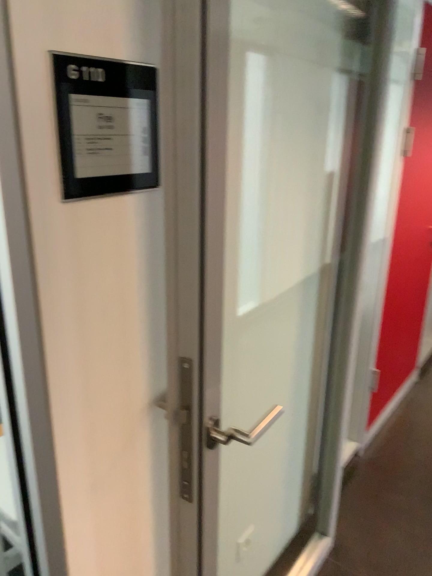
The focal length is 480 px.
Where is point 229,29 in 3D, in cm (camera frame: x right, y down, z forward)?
(3, -49, 94)

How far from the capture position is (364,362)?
88.7 inches

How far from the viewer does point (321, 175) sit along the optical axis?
1436mm

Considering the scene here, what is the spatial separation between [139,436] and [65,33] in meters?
0.74

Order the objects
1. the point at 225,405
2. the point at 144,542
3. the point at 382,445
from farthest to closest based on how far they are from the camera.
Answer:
the point at 382,445 > the point at 225,405 > the point at 144,542

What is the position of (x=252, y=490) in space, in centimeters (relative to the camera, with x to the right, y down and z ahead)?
(11, 65, 149)

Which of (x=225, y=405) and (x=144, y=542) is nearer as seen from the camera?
(x=144, y=542)

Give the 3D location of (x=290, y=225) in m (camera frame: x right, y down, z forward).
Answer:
(0.21, -0.16, 1.34)

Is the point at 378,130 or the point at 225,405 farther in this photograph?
the point at 378,130

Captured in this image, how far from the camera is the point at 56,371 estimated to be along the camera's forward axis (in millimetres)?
808

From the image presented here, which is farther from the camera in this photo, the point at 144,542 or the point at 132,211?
the point at 144,542

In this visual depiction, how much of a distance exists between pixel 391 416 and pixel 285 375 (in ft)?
4.72

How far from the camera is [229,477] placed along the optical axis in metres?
1.36

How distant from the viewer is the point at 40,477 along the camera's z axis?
33.9 inches

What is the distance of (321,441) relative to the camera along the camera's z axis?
1.82 m

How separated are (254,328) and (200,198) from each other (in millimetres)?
601

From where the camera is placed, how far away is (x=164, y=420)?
3.70 ft

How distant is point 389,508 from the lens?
214cm

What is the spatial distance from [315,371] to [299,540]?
2.52 feet

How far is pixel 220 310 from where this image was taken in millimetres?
1111

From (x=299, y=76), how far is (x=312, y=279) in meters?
0.61

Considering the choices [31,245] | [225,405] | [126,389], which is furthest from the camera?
[225,405]

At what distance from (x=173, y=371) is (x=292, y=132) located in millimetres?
700
